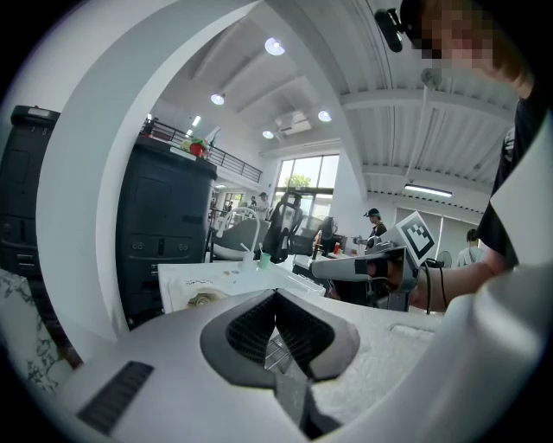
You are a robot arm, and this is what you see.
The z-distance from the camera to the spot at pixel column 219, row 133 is 493.5 centimetres.
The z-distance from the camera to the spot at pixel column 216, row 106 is 415.0 centimetres.
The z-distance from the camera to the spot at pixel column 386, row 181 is 298.9 centimetres.
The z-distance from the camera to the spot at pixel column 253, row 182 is 694.9 centimetres.
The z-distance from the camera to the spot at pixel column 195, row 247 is 68.9 centimetres.
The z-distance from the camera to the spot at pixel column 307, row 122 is 471.3 centimetres.
